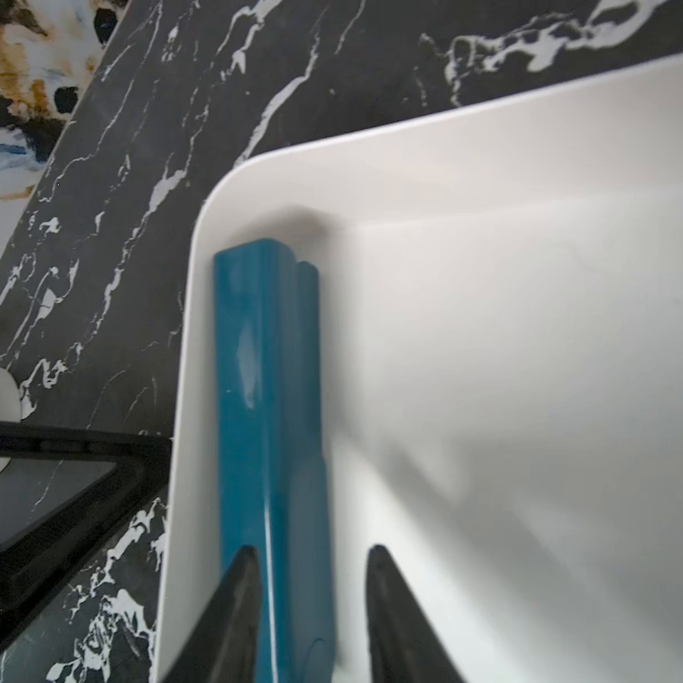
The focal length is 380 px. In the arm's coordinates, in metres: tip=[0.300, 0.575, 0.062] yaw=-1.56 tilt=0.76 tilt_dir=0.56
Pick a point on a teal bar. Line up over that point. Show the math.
Teal bar: pixel (267, 385)
Spot straight below the gripper: (320, 563)
Gap right in the image: about -0.022 m
Gap up in the image: about 0.042 m
Image right, in the arm's axes = (cos(yaw), sin(yaw)) = (cos(-1.56), sin(-1.56)) = (0.011, -1.000)
Image up, in the arm's axes = (-sin(yaw), cos(yaw)) = (1.000, 0.011)
Move = gap right * image right + gap up * image up = -0.022 * (0.011, -1.000) + 0.042 * (1.000, 0.011) = (0.042, 0.022) m
Goal = tip + move = (0.300, 0.575) + (0.042, 0.022) = (0.342, 0.597) m
Distance to move = sqrt(0.042^2 + 0.022^2) = 0.047 m
Lined up before moving (within 0.02 m)? 0.047 >= 0.02, so no
